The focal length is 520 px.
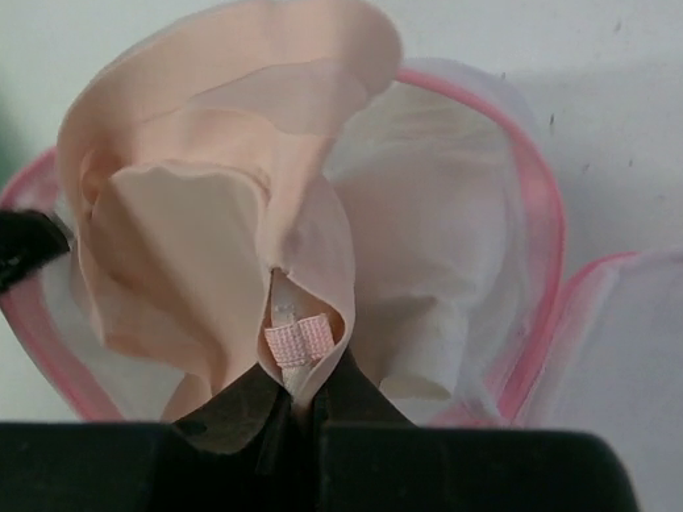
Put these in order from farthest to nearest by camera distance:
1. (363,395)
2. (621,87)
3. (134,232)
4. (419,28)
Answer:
(419,28)
(621,87)
(134,232)
(363,395)

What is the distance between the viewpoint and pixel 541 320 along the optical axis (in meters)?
0.251

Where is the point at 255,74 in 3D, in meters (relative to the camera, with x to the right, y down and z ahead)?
(-0.018, -0.038, 0.110)

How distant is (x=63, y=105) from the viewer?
1.227 feet

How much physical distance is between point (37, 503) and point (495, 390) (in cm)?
24.1

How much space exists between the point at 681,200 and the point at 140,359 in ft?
0.818

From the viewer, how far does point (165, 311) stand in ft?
0.479

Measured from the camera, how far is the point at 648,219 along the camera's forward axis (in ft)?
0.823

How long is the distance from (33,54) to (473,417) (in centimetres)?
40.7

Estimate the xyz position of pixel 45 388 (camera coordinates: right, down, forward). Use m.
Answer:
(-0.195, 0.087, 0.331)

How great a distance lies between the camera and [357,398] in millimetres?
89

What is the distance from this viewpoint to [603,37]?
0.274 m

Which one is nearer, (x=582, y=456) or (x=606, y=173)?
(x=582, y=456)

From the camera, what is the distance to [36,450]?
32 mm

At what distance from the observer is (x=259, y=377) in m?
0.099

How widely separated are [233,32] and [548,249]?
0.197 meters

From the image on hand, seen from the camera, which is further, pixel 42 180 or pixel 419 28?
pixel 419 28

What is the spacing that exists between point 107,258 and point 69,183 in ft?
0.077

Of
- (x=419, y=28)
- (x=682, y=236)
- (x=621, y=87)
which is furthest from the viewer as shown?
(x=419, y=28)

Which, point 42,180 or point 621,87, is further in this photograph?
point 621,87

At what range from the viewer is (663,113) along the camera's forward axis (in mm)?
259

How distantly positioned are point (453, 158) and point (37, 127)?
315 millimetres

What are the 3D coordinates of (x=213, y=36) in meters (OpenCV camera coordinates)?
(-0.027, -0.046, 0.108)
